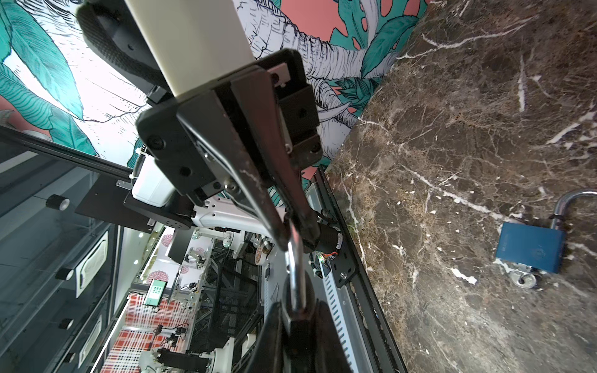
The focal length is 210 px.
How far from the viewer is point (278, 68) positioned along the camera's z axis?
12.5 cm

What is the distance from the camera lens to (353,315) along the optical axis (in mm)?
405

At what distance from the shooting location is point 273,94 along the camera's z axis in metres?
0.096

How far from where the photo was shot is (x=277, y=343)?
0.216 ft

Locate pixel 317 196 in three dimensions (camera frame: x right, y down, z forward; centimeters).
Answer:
(7.2, 1.2, 69.0)

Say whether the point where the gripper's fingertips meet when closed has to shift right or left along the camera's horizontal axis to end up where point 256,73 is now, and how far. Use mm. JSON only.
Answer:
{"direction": "left", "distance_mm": 18}

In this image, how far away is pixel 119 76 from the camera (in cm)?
54.5

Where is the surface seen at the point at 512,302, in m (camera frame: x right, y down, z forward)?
(0.230, 0.108, 0.221)

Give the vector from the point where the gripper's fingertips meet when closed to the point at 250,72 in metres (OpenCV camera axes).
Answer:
(-0.022, -0.107, 0.010)

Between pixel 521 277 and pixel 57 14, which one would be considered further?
pixel 57 14

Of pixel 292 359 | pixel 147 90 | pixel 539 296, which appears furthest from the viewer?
pixel 539 296

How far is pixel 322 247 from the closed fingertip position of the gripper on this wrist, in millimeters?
401

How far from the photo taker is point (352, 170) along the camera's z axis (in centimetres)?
56.9

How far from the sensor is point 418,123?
1.351 ft

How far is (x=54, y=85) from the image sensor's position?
0.540 meters

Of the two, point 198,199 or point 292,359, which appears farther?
point 198,199

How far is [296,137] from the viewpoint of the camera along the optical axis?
143mm

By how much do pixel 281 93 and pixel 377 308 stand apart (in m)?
0.368

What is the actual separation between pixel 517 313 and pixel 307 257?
0.460 m

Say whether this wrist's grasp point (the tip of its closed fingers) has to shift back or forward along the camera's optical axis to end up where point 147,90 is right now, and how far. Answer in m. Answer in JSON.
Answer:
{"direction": "forward", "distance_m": 0.087}

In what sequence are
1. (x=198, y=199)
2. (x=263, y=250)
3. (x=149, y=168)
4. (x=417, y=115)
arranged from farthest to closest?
(x=263, y=250) → (x=417, y=115) → (x=149, y=168) → (x=198, y=199)

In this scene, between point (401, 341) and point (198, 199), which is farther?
point (401, 341)

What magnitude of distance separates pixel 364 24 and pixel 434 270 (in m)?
0.575

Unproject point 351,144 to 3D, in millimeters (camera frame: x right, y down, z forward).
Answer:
(163, -133, 611)

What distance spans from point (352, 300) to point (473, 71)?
435 millimetres

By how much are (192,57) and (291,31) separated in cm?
54.5

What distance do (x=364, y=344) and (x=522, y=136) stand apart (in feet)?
1.199
